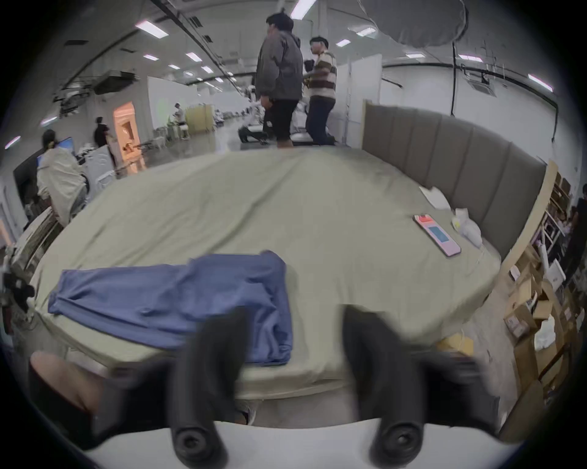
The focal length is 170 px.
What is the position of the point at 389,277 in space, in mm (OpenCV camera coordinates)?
(190, 84, 306)

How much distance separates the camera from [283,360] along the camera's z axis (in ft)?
0.624

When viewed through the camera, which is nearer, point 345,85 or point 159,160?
point 345,85

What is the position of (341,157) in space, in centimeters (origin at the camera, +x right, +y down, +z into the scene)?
(29.0, -46.7, 96.1)

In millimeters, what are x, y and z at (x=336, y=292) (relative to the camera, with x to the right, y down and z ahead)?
(73, 100, 283)

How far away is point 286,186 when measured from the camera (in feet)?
1.957

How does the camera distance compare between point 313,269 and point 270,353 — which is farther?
point 313,269

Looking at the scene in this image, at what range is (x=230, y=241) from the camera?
0.374 m

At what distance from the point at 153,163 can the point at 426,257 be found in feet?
16.596

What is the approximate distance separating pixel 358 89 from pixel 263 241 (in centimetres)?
334.6

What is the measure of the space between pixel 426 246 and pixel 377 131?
0.859 meters

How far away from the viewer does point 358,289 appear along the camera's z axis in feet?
0.942

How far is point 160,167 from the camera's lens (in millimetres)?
929

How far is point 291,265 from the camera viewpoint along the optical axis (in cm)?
32.8

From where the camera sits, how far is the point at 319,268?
0.323 meters

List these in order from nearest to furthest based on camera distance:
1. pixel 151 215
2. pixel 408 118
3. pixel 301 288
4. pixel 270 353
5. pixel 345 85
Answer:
pixel 270 353
pixel 301 288
pixel 151 215
pixel 408 118
pixel 345 85

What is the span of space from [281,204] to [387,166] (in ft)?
2.418

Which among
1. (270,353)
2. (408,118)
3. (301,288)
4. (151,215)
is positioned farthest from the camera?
(408,118)

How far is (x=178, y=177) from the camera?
724 mm

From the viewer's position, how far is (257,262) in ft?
0.933

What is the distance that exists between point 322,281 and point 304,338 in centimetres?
10.8

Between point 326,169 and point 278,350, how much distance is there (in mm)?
739

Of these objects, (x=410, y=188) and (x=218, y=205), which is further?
(x=410, y=188)
